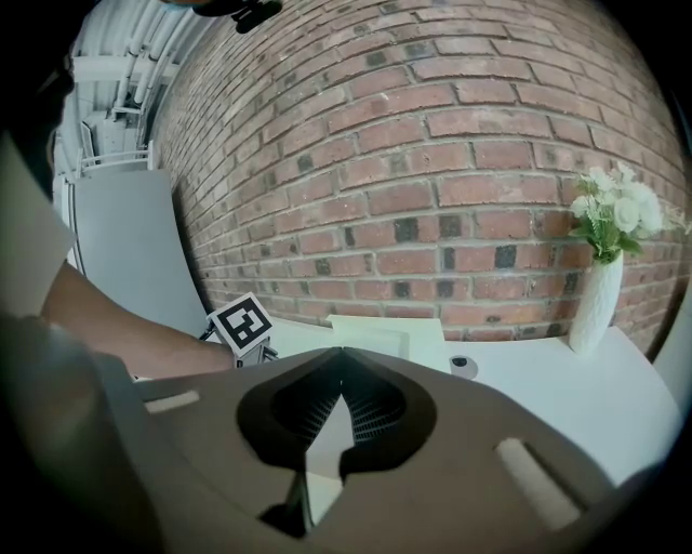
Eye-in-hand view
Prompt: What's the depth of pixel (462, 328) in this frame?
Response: About 11.5 inches

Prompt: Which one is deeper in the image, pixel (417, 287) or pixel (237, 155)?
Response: Pixel (237, 155)

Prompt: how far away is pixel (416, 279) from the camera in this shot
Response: About 11.9 inches

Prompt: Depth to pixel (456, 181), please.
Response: About 8.5 inches

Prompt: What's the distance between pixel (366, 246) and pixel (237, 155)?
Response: About 18.4 inches

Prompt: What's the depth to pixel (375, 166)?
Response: About 10.2 inches

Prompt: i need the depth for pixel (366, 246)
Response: About 12.6 inches

